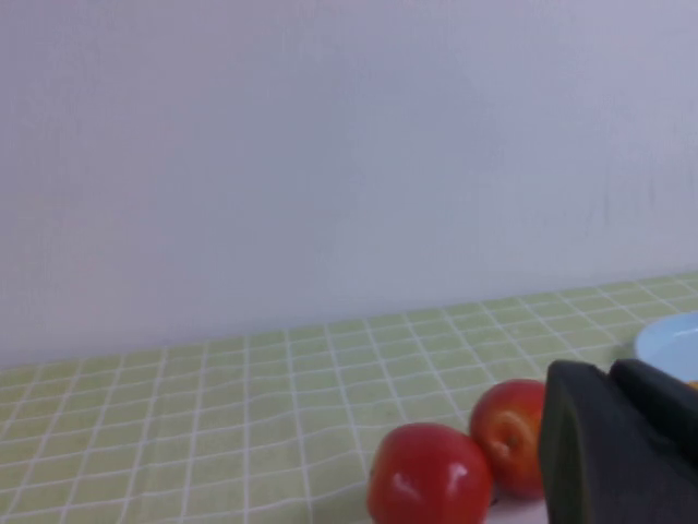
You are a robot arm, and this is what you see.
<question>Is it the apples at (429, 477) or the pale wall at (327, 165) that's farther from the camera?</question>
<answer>The pale wall</answer>
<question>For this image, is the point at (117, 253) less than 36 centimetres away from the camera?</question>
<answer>No</answer>
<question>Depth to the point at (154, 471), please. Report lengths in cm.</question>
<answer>Approx. 57.7 centimetres</answer>
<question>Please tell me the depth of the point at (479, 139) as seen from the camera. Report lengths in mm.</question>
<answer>Approx. 731 millimetres</answer>
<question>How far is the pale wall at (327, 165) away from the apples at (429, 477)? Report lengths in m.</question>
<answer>Approx. 0.411 metres</answer>
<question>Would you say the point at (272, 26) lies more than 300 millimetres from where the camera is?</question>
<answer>Yes</answer>
